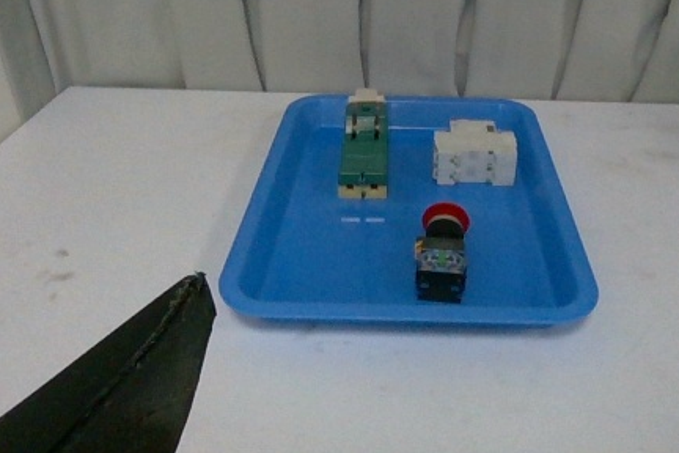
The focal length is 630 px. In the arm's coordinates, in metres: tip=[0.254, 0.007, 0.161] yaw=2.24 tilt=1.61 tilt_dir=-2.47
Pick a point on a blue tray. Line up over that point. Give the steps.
Blue tray: at (315, 257)
Going straight down, the gripper lands: below the image
Error right in the image ≈ -0.070 m
Error up in the image ≈ 0.324 m
Image right, in the arm's axes = (cos(yaw), sin(yaw)) = (cos(2.24), sin(2.24)) = (-0.620, 0.784)
Image up, in the arm's axes = (-sin(yaw), cos(yaw)) = (-0.784, -0.620)
Move = error right × image right + error up × image up = -0.070 × (-0.620, 0.784) + 0.324 × (-0.784, -0.620) = (-0.211, -0.256) m
Goal = tip + move = (0.254, 0.007) + (-0.211, -0.256) = (0.043, -0.249) m
Length of the move = √((-0.211)² + (-0.256)²) = 0.332 m
Lined up already (within 0.02 m)? 0.332 ≥ 0.02, so no
